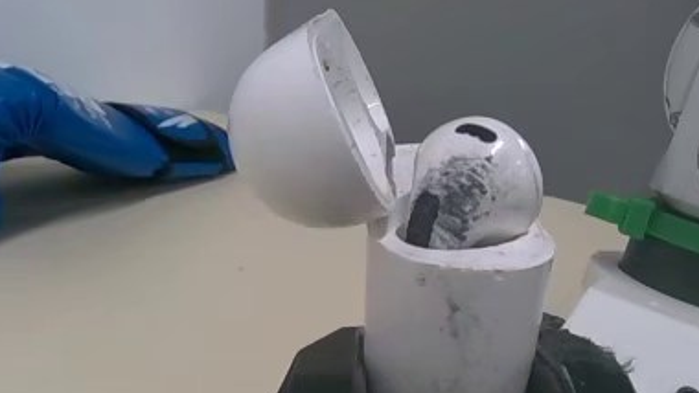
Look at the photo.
If the earbud seen at (x=477, y=195) had to go to where the lid seen at (x=309, y=122) is, what would the move be in the camera's left/right, up/down and forward/back directions? Measure in centimetres. Use signs: + is right and down and forward. Format: JSON
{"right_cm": -1.7, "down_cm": -0.7, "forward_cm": -0.2}
is a 2.4 centimetres opening between the fingers wide enough for the earbud seen at (x=477, y=195)? Format: JSON
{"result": true}
